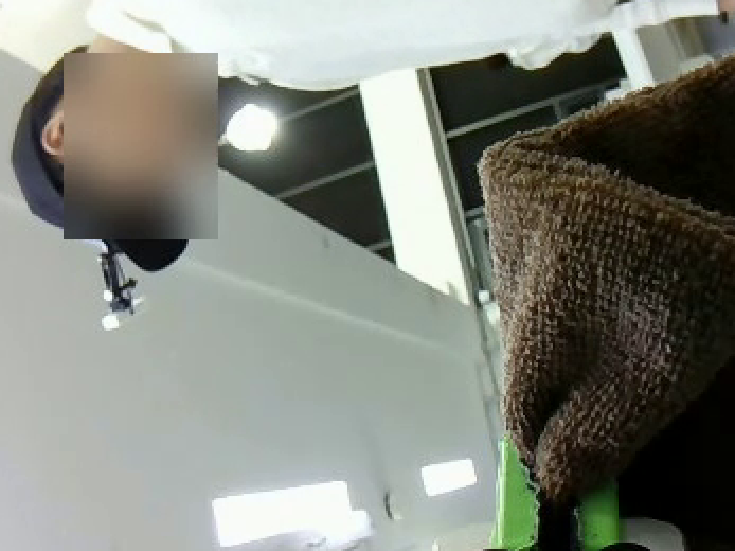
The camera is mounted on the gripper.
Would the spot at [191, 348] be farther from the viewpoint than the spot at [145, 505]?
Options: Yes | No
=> Yes
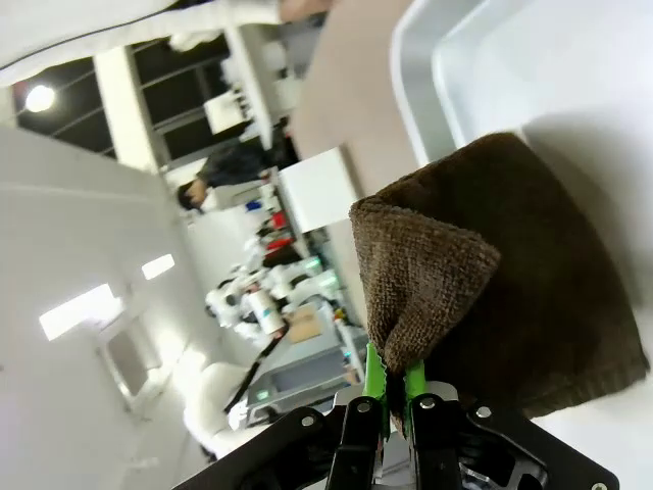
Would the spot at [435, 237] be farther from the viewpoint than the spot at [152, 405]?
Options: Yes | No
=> No
